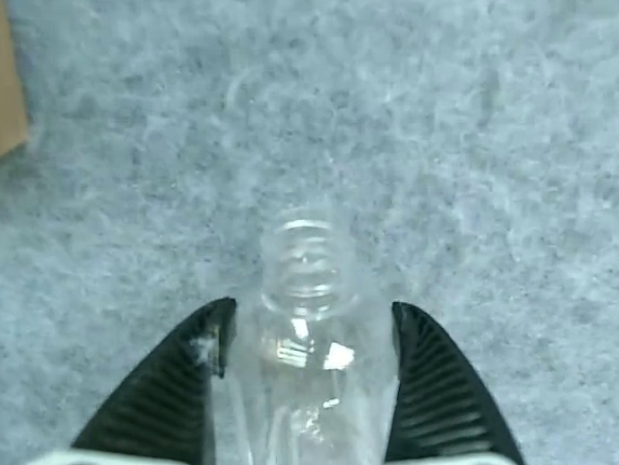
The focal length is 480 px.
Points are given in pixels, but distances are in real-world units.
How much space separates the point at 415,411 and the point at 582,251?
0.217ft

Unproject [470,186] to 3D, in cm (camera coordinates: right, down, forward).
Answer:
(3.9, -1.1, 11.6)

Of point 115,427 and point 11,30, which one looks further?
point 11,30

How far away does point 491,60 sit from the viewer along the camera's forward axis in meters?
0.102

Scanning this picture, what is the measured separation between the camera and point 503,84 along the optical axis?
10.4cm

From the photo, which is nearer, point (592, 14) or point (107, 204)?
point (592, 14)

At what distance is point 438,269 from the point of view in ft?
0.419

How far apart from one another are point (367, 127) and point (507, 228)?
44 mm

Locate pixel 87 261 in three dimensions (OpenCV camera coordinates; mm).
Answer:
(-61, 8, 136)

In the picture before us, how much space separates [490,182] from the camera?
115mm

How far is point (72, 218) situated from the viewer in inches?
5.11

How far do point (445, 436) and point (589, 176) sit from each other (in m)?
0.071

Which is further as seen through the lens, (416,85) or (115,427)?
(416,85)

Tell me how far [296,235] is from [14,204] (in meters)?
0.074

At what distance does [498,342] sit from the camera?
0.138 m

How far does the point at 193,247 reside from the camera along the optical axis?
0.131 metres

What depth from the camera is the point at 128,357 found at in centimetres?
15.3
